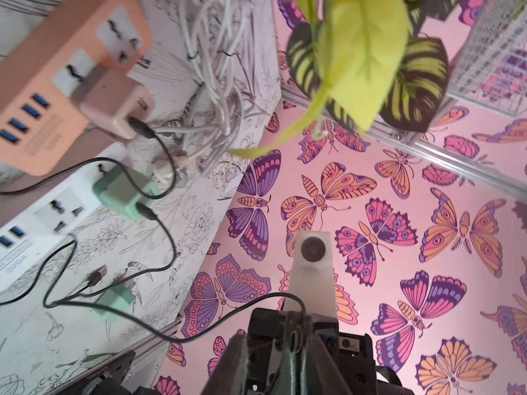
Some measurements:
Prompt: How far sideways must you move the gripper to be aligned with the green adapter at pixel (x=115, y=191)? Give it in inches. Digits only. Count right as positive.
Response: -6.3

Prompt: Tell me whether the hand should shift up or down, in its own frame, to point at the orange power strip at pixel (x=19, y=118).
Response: up

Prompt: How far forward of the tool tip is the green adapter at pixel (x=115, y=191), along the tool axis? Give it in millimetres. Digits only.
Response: 161

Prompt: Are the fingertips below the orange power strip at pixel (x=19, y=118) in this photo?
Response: yep

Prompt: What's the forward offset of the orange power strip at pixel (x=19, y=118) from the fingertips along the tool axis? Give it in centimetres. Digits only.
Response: 11.7

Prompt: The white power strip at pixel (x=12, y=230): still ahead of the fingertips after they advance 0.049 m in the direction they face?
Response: yep

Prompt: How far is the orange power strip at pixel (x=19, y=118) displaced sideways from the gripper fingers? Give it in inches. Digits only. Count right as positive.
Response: -7.1

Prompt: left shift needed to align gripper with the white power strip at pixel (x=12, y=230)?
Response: yep

